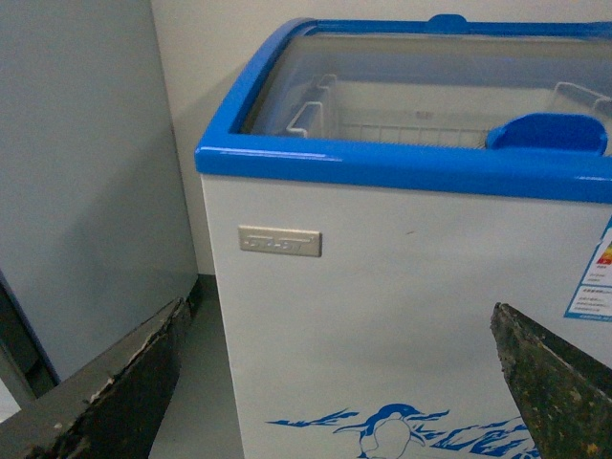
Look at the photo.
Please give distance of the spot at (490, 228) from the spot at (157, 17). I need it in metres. ~0.786 metres
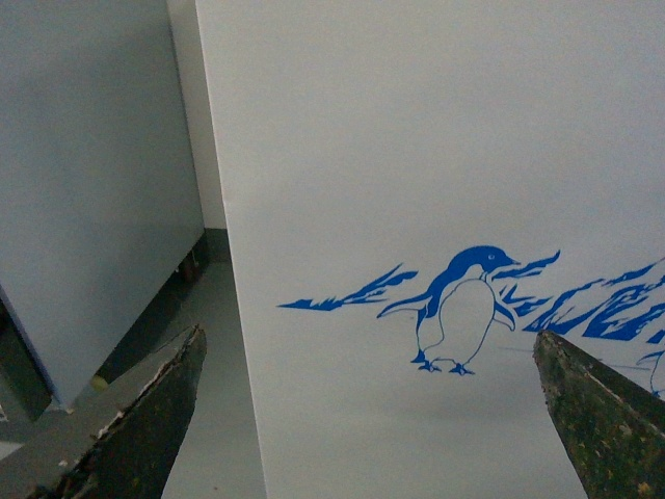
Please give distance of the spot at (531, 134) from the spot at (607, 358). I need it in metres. ~0.198 metres
